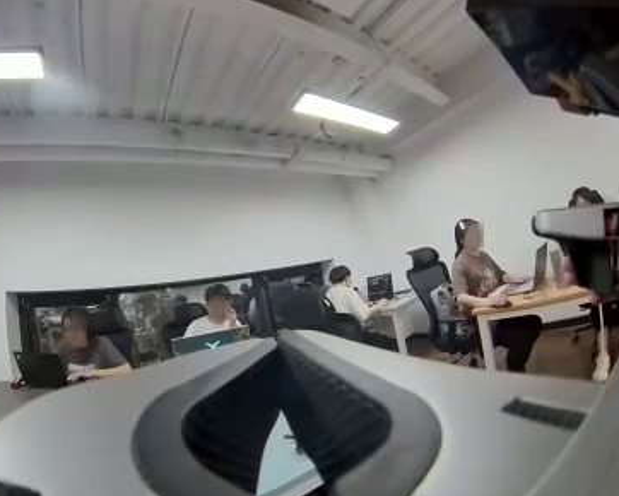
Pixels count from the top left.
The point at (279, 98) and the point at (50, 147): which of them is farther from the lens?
The point at (279, 98) lies farther out.
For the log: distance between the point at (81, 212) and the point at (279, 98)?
About 2.09 metres, straight-line.
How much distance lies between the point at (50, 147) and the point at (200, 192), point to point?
1.42 metres
